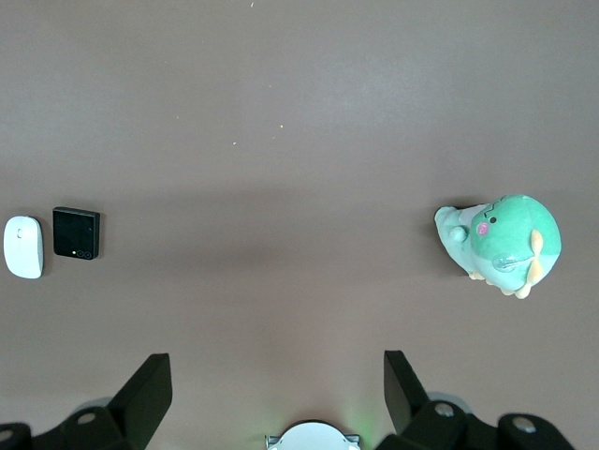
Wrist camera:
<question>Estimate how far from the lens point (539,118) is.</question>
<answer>56.4 cm</answer>
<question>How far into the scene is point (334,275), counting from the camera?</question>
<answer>63.6 cm</answer>
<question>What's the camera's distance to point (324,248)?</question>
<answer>62.5 cm</answer>
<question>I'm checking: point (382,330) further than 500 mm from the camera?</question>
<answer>yes</answer>
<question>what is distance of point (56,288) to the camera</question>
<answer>65.5 cm</answer>
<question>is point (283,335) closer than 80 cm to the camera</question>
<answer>yes</answer>
